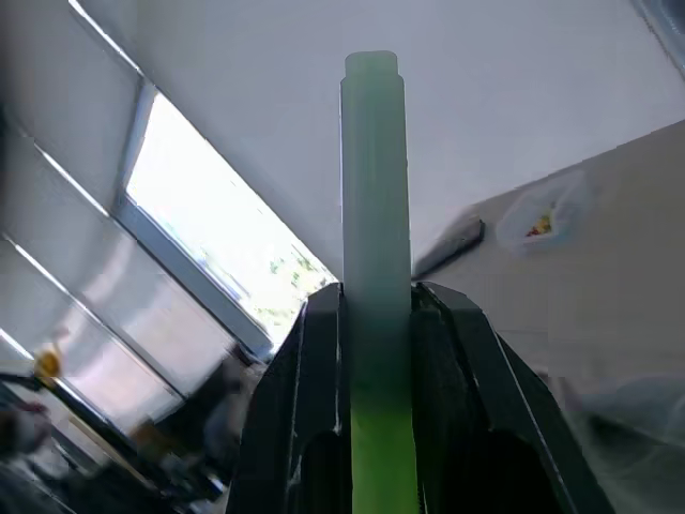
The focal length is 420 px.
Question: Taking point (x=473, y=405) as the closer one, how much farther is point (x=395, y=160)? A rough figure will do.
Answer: Roughly 3 cm

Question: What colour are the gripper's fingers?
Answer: Black

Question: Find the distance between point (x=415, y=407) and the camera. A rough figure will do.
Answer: Roughly 8 cm

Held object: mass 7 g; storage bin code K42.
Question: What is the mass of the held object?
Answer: 7 g

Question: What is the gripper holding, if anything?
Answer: A pale green, stick-like object

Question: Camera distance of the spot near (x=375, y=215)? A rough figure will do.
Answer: Roughly 9 cm

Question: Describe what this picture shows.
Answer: A black gripper holds a pale green cylindrical stick upright in front of a plain pale surface, with a bright window-like opening and blurry clutter to the left.

